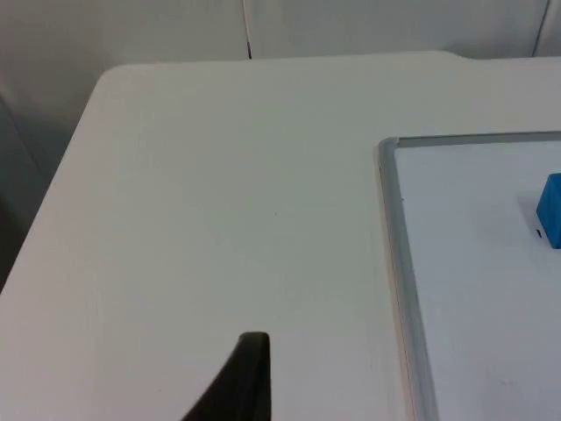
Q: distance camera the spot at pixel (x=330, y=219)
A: around 54.8 centimeters
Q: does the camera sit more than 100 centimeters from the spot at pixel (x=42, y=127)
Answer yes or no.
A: no
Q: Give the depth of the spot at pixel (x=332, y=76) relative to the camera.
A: around 73.6 centimeters
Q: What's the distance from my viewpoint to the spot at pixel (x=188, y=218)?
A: around 56.1 centimeters
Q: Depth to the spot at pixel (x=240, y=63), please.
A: around 77.5 centimeters
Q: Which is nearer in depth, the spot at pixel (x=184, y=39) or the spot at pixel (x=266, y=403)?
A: the spot at pixel (x=266, y=403)
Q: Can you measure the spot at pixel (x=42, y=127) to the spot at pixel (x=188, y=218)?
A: around 42.4 centimeters
